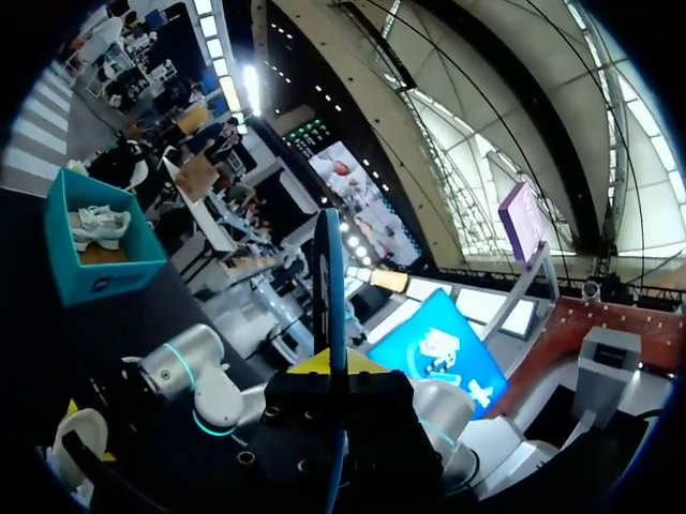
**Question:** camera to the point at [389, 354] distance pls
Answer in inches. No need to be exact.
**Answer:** Close to 50 in.

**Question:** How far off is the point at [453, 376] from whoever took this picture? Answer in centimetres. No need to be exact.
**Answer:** The camera is 122 cm from the point at [453, 376].

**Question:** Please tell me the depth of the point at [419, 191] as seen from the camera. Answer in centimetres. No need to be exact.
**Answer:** The camera is 608 cm from the point at [419, 191].

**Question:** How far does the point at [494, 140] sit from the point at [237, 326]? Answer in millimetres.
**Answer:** 6191 mm

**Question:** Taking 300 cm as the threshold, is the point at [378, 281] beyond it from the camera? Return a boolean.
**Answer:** True

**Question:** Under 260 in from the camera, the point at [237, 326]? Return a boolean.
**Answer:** True

